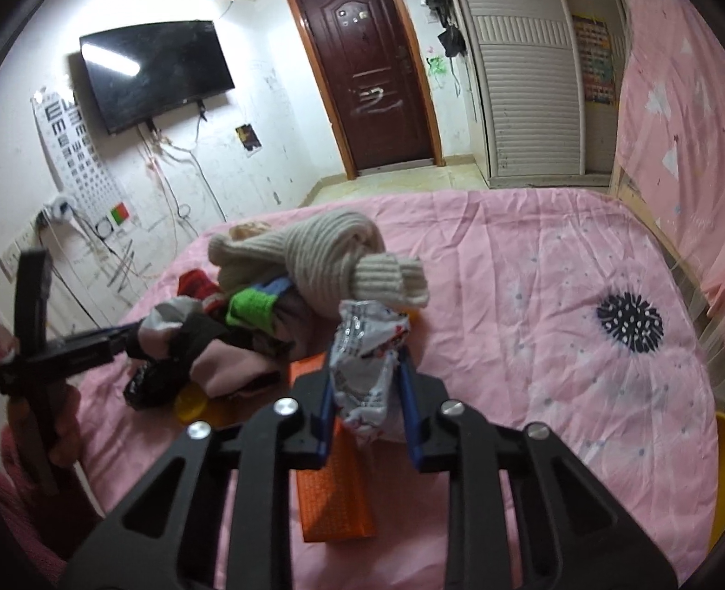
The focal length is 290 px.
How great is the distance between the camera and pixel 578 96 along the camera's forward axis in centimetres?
111.7

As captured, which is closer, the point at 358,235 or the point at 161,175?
the point at 358,235

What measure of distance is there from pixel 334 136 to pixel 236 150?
1.119m

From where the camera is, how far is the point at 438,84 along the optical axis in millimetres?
1792

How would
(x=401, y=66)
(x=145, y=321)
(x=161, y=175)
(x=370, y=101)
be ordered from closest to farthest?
1. (x=145, y=321)
2. (x=161, y=175)
3. (x=401, y=66)
4. (x=370, y=101)

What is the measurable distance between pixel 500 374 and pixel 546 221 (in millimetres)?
150

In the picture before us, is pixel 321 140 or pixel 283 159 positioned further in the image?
pixel 321 140

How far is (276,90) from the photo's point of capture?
1852 mm

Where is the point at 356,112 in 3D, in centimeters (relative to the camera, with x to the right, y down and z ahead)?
(-5.6, -160.5, 215.4)

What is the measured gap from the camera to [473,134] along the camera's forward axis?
187.9 centimetres

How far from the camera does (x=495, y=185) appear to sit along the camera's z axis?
1768 millimetres

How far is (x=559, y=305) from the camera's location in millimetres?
145

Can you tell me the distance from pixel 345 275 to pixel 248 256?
0.252 ft

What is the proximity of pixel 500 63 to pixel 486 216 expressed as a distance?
177.4 centimetres

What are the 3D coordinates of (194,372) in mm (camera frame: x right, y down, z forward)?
(-94, 44, 136)

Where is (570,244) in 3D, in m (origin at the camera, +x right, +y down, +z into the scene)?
(0.159, -0.037, 0.175)

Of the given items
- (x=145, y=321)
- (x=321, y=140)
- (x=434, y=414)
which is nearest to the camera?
(x=434, y=414)

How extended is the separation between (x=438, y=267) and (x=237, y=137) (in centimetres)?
180.8

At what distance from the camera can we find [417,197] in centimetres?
26.8

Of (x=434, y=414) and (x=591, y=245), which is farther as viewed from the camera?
(x=591, y=245)

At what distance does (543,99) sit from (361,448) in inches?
81.63

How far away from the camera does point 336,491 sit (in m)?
0.090

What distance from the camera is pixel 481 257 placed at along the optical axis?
0.194 metres
